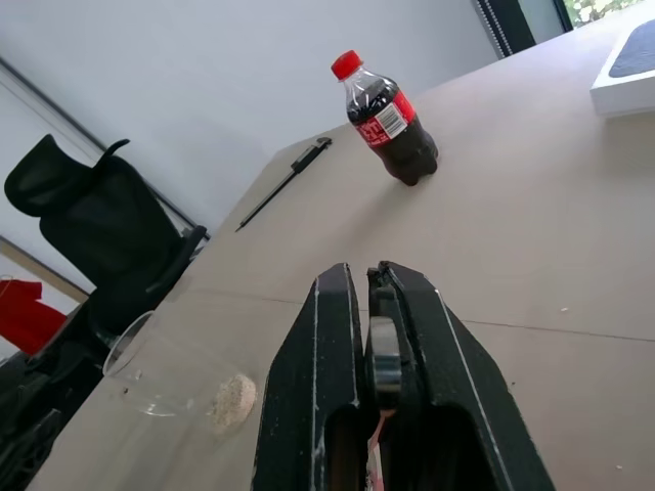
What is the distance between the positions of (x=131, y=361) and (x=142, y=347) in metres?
0.014

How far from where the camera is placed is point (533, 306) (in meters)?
0.251

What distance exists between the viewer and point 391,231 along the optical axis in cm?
41.0

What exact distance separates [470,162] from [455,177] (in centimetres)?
2.2

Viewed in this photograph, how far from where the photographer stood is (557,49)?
429 mm

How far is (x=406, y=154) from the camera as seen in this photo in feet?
1.362

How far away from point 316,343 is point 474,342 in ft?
0.087

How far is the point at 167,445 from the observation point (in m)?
0.409

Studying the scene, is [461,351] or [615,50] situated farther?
[615,50]

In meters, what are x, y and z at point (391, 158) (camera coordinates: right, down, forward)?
(0.072, -0.090, 0.418)

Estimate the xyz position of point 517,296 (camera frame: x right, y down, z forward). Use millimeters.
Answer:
(128, 34, 263)

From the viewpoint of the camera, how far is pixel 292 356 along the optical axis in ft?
0.219

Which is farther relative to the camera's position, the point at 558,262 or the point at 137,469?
the point at 137,469

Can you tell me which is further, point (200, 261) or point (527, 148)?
point (200, 261)

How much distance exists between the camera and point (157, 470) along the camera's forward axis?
393 mm

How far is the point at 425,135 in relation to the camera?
0.420 meters

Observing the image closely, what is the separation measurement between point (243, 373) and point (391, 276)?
0.348 metres
